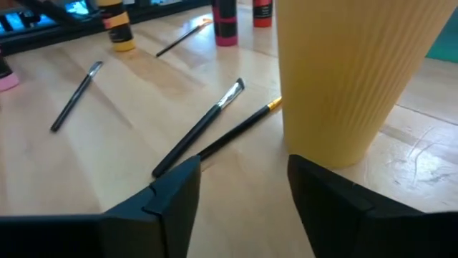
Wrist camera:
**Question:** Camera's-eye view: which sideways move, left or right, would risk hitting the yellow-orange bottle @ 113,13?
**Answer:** Left

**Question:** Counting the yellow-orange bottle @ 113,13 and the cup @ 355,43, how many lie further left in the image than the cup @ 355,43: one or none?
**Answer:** One

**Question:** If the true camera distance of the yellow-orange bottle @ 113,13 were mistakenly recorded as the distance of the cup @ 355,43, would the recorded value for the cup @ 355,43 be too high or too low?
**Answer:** Too high

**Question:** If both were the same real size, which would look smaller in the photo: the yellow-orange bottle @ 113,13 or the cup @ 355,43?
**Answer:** The yellow-orange bottle

